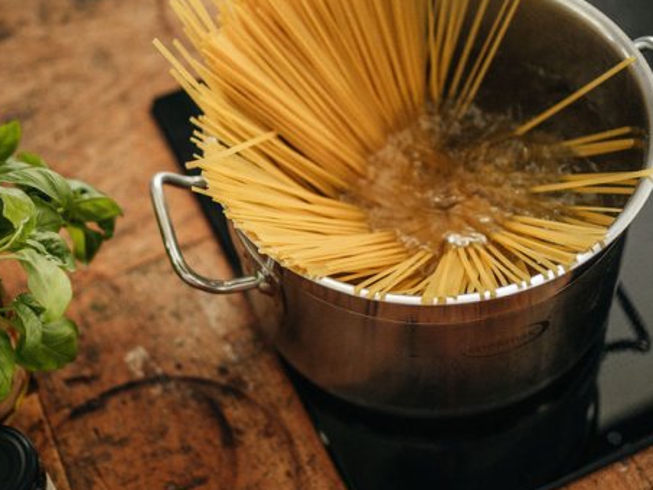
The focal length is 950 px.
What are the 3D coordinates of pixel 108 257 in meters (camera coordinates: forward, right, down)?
(0.83, -0.19, 0.01)

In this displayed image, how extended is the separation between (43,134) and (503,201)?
45 cm

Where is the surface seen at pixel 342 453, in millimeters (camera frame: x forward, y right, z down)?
(715, 11, 154)

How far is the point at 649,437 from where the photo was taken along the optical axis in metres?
0.71

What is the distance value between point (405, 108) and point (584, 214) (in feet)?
0.57

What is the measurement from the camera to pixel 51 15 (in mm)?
990

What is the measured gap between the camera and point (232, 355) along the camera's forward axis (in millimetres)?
773

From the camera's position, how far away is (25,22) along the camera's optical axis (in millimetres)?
985

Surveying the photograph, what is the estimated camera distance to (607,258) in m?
0.61

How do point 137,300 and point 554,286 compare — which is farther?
point 137,300

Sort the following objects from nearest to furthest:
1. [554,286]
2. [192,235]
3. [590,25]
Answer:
[554,286], [590,25], [192,235]

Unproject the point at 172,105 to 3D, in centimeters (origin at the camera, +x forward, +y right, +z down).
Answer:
(92, -15, -14)

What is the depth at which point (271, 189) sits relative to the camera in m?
0.68

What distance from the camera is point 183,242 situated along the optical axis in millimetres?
837

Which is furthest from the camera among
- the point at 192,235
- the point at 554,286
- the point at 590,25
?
the point at 192,235

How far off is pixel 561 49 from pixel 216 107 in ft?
0.88

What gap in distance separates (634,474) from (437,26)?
380mm

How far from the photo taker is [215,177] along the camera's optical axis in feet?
2.06

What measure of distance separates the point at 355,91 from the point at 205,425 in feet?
0.94

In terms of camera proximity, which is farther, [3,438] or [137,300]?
[137,300]

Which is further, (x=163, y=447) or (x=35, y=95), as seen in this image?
(x=35, y=95)

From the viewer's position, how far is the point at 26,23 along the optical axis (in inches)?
38.7

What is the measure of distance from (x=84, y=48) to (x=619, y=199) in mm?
548
